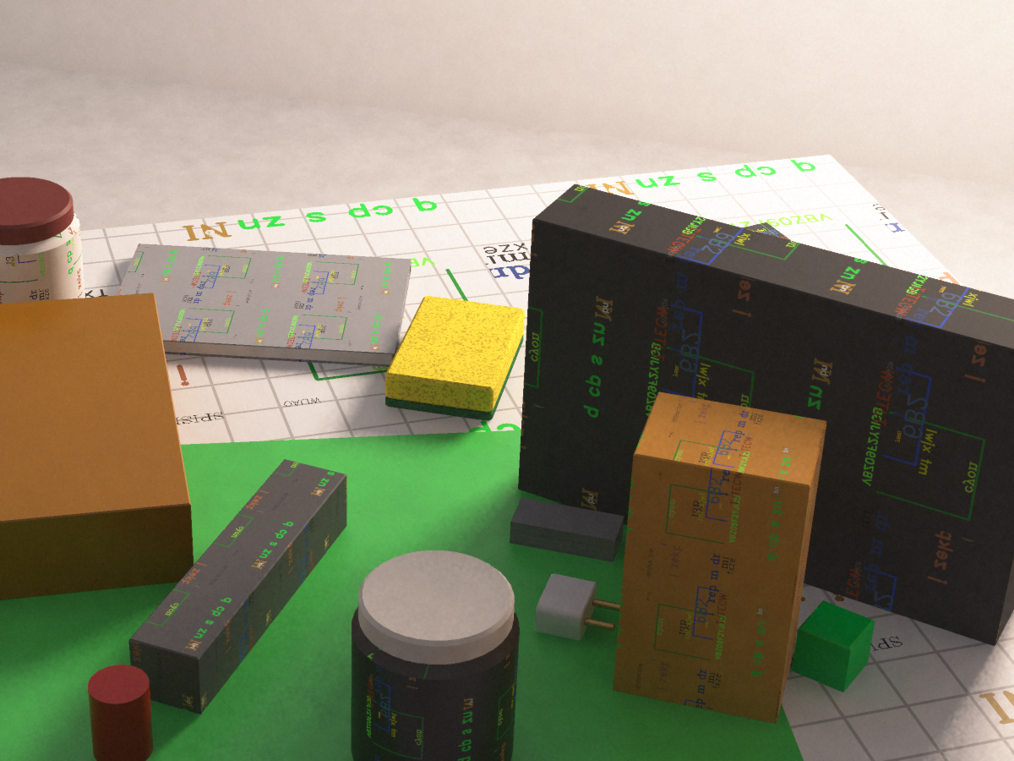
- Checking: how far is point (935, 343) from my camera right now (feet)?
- 3.6 feet
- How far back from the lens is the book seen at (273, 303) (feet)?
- 4.8 feet
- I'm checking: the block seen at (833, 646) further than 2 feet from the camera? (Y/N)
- Y
